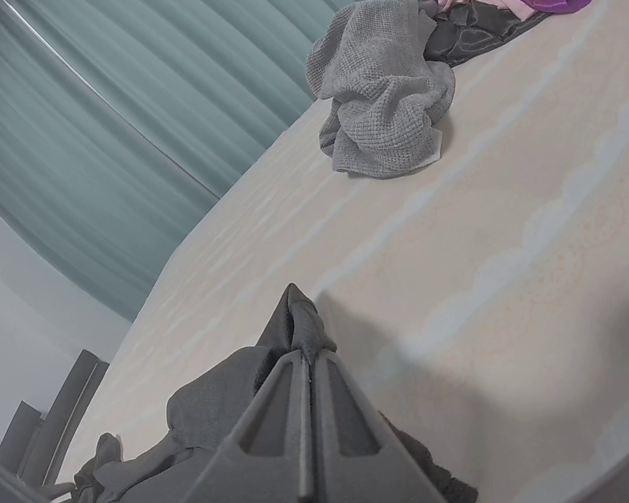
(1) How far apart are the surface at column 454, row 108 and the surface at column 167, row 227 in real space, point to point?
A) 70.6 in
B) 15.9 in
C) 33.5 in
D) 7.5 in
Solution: A) 70.6 in
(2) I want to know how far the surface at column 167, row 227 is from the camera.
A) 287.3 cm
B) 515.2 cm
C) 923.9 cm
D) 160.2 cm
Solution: D) 160.2 cm
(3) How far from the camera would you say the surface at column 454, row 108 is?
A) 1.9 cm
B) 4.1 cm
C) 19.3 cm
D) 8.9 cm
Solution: C) 19.3 cm
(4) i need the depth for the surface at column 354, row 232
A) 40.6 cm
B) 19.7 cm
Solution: B) 19.7 cm
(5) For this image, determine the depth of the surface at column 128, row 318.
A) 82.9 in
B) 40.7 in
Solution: A) 82.9 in
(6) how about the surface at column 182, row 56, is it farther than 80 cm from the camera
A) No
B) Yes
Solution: B) Yes
